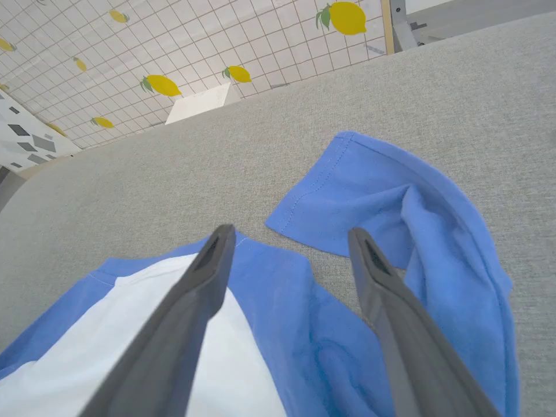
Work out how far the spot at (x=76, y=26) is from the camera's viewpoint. 768 millimetres
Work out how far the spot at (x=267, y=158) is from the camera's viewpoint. 276 millimetres
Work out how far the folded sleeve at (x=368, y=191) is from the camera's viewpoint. 200 millimetres
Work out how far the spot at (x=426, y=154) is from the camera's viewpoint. 208 millimetres
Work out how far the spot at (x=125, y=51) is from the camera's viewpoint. 819 millimetres
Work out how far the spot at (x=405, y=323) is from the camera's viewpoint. 69 millimetres
